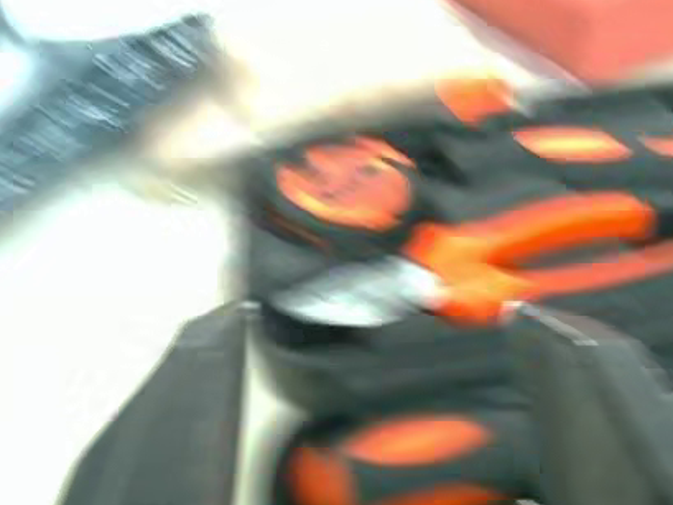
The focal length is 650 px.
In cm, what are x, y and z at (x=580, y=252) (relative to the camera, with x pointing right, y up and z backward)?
(8.8, 0.0, -23.4)

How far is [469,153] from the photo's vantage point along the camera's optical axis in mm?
282

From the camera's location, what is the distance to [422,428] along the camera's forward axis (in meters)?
0.178

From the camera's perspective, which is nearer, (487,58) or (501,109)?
(501,109)

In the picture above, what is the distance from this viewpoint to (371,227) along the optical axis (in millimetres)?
254

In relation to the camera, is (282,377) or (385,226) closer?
(282,377)

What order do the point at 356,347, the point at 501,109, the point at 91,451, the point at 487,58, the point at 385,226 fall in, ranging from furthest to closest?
the point at 487,58, the point at 501,109, the point at 385,226, the point at 356,347, the point at 91,451

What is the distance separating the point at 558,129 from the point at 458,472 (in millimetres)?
183

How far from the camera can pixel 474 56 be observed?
16.28 inches

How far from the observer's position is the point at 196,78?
378mm

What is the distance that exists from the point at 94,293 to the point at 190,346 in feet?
0.736

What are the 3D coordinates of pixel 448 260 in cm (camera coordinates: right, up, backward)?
(4.0, -0.3, -23.4)

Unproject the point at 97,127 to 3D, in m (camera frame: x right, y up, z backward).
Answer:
(-0.126, 0.066, -0.341)

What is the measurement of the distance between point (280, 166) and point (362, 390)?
0.456 ft

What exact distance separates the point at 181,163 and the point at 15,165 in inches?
3.26

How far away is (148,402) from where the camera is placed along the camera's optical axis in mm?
73

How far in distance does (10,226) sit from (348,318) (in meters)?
0.218

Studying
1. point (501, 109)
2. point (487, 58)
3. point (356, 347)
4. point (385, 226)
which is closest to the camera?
point (356, 347)

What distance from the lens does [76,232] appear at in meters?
0.329

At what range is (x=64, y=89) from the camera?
0.364 meters

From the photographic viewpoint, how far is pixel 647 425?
69 mm

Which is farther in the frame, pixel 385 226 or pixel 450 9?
pixel 450 9

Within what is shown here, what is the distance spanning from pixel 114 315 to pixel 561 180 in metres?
0.195
